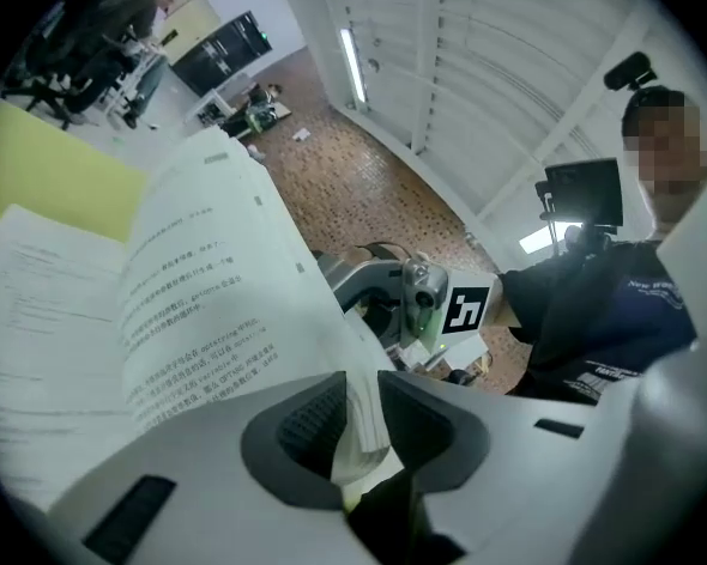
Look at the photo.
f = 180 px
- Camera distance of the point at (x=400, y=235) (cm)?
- 246.9 cm.
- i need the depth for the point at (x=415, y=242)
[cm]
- 241.8 cm.
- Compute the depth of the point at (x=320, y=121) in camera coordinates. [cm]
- 302.8 cm.
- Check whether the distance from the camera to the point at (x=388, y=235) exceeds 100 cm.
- Yes.
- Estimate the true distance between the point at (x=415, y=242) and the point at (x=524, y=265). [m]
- 1.668 m.
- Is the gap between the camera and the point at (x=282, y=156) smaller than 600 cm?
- Yes.
